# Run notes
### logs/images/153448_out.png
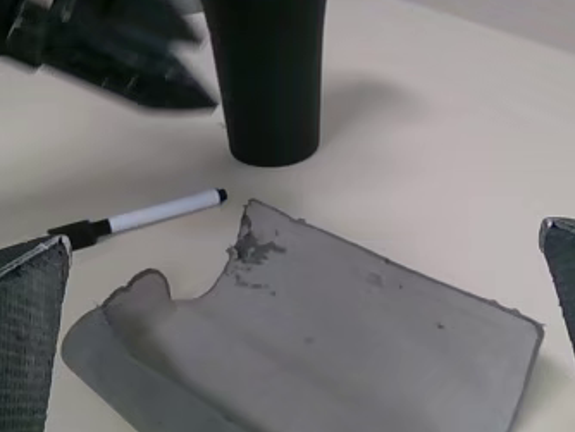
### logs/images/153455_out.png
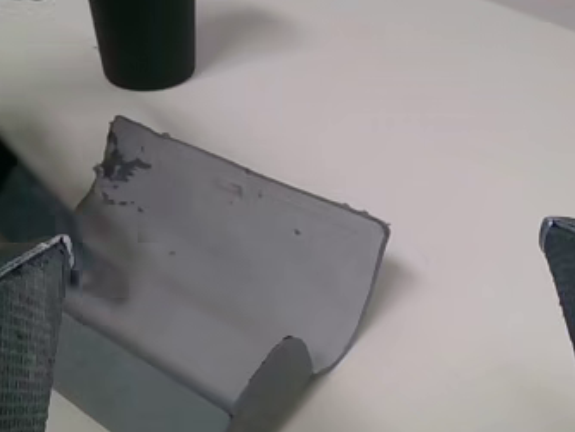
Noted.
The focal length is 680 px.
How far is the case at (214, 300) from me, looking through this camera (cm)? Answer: Its depth is about 26.4 centimeters.
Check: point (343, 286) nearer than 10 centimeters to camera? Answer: No.
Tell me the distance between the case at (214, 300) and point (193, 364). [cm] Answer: My estimate is 3.3 centimeters.
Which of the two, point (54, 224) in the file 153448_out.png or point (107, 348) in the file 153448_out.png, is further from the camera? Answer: Point (54, 224) in the file 153448_out.png sits farther back.
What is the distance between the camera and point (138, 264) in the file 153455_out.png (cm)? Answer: It's 27.8 centimeters away.
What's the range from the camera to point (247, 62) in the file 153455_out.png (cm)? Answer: Close to 45.7 centimeters.
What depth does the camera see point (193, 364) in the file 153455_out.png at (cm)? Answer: Looks like 23.8 centimeters.
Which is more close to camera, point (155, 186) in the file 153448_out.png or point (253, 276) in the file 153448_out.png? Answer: point (253, 276) in the file 153448_out.png
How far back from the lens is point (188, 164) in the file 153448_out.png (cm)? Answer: Roughly 43.7 centimeters from the viewpoint.
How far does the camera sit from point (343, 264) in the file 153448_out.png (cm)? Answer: Maybe 29.5 centimeters.
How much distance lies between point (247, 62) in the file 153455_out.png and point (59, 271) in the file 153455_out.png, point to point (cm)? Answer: I get 37.8 centimeters.
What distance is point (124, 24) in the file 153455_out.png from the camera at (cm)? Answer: That's 39.3 centimeters.
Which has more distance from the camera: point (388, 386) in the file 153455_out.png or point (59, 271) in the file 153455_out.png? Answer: Point (388, 386) in the file 153455_out.png is farther.
